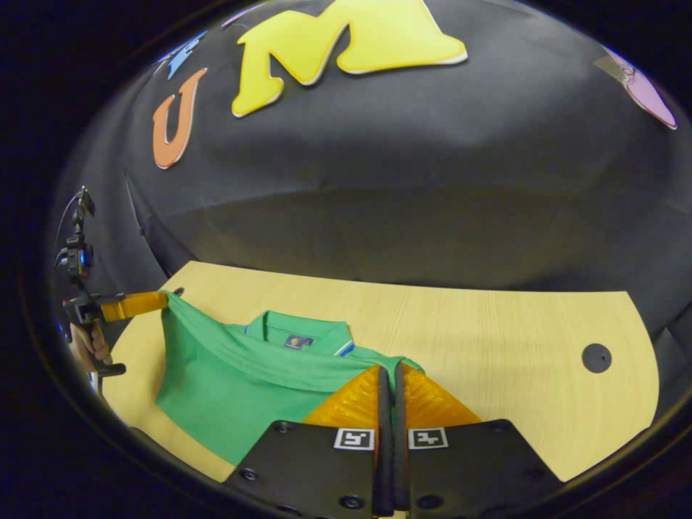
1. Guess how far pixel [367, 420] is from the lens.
2.9 in.
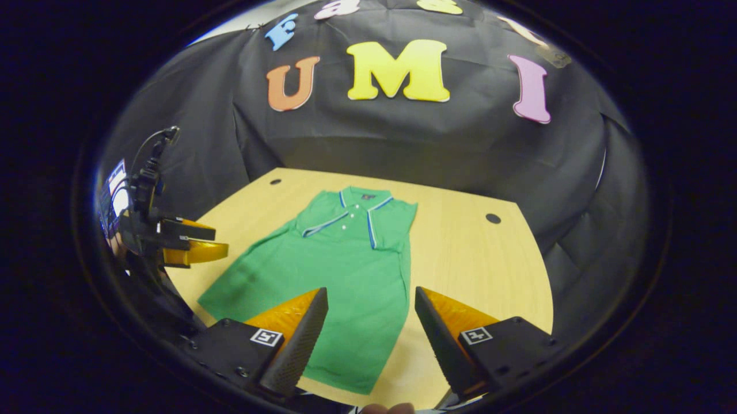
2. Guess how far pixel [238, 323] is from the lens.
2.5 in.
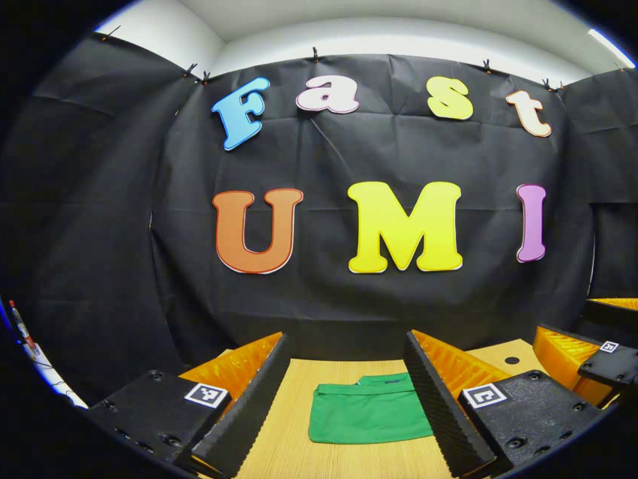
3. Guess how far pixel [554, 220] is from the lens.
21.0 in.
